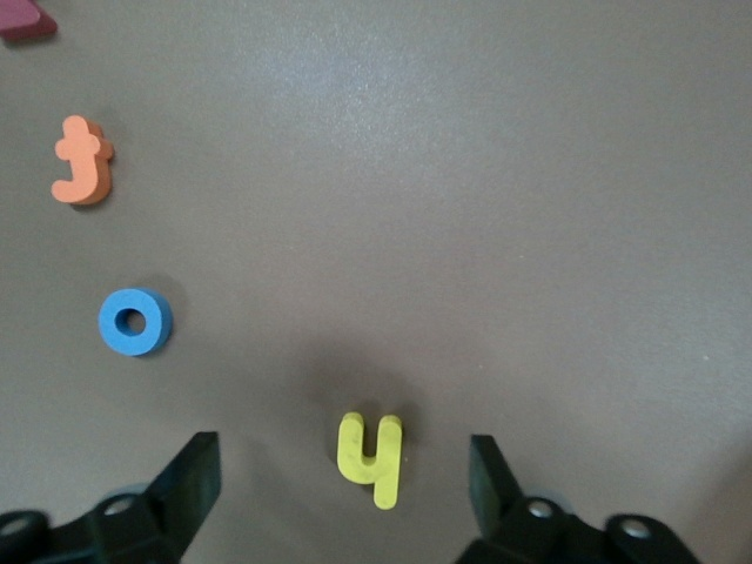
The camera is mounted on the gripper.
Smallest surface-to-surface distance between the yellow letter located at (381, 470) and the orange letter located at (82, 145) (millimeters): 121
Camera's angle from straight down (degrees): 4
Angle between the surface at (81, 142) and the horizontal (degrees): 2
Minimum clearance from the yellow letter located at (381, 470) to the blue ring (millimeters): 72
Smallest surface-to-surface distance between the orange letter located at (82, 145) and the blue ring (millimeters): 33
